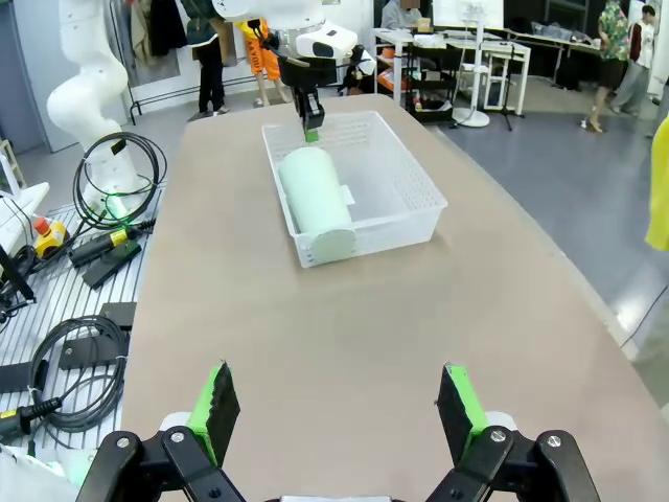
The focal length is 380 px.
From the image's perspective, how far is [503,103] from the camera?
304.6cm

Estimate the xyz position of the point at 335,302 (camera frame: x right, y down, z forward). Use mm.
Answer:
(-1, 48, 463)

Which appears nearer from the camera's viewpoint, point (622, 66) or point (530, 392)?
point (530, 392)

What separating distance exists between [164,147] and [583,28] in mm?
5503

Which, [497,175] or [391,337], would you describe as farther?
[497,175]

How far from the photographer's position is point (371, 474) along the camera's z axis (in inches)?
12.09

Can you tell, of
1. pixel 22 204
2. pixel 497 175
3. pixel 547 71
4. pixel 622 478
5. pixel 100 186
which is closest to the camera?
pixel 622 478

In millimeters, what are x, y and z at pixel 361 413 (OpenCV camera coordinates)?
(25, 148, 354)

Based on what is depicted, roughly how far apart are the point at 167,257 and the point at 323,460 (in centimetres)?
38.3

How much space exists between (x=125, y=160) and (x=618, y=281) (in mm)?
2144

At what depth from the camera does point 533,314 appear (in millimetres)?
427

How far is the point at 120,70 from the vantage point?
74.1cm

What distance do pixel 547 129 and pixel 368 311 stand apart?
11.008 feet

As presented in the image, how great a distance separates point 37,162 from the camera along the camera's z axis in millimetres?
3196

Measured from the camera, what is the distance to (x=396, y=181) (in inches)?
24.67

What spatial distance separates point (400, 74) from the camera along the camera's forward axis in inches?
110.62

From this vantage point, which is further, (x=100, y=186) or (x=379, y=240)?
(x=100, y=186)

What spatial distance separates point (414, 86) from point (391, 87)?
11.55 inches

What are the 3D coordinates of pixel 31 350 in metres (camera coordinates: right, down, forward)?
(-0.619, 0.178, 0.577)

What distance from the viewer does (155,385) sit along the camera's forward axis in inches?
14.98

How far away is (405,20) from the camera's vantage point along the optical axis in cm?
279.2

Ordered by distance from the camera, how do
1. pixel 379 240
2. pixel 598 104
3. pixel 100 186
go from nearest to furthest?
1. pixel 379 240
2. pixel 100 186
3. pixel 598 104

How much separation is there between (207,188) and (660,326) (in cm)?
195.5
